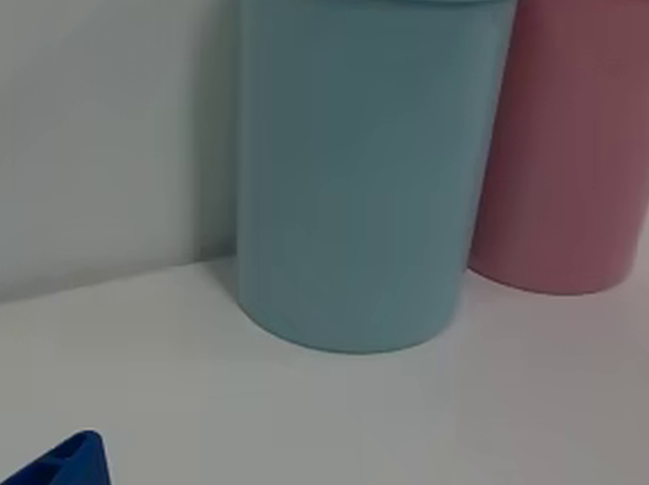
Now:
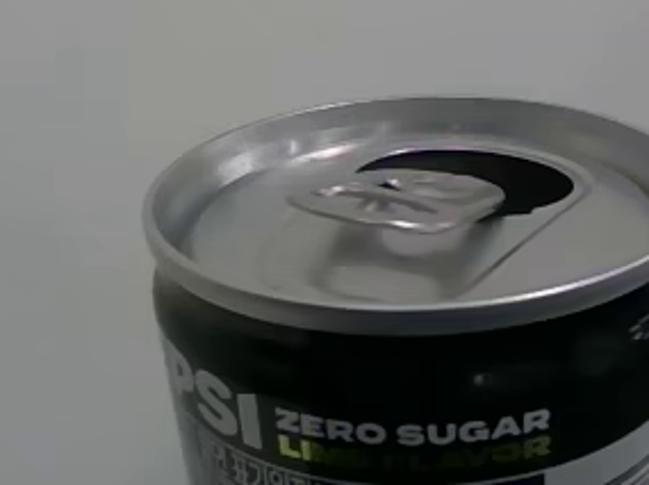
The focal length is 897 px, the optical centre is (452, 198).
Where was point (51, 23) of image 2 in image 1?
out of view
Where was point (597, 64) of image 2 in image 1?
out of view
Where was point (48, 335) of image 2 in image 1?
out of view
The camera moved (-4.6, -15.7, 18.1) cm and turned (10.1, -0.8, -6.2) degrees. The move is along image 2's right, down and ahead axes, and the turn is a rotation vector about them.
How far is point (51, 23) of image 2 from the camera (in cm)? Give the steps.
Same point in image 1: out of view, so can't triangulate
Depth by eye ≈ 27.8 cm
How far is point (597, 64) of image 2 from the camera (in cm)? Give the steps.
Same point in image 1: out of view, so can't triangulate
Depth by eye ≈ 40.4 cm
